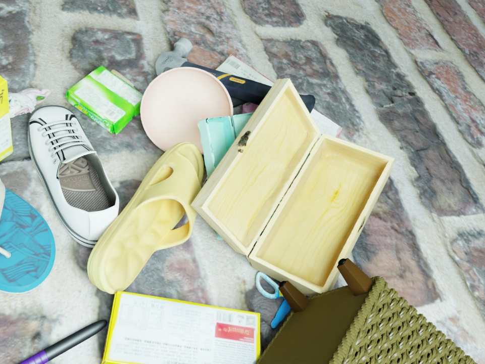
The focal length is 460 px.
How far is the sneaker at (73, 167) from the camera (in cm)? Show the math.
Edge pixels: (38, 108), (101, 235)
True size across the line of sight ≈ 20.6 cm
Size in pixels = √((101 − 38)² + (235 − 108)²) = 142 px
Distance from the camera = focal length × true size / size in pixels = 460 × 20.6 / 142 = 66.7 cm
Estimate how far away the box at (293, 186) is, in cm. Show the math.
Edge pixels: (347, 142), (257, 270)
True size across the line of sight ≈ 23.7 cm
Size in pixels = √((347 − 257)² + (270 − 142)²) = 156 px
Distance from the camera = focal length × true size / size in pixels = 460 × 23.7 / 156 = 69.9 cm
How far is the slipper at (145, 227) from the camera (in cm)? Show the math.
Edge pixels: (201, 153), (101, 290)
True size across the line of sight ≈ 24.1 cm
Size in pixels = √((201 − 101)² + (290 − 153)²) = 170 px
Distance from the camera = focal length × true size / size in pixels = 460 × 24.1 / 170 = 65.2 cm
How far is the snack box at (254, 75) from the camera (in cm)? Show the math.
Edge pixels: (223, 61), (341, 132)
True size across the line of sight ≈ 27.3 cm
Size in pixels = √((341 − 223)² + (132 − 61)²) = 138 px
Distance from the camera = focal length × true size / size in pixels = 460 × 27.3 / 138 = 91.0 cm
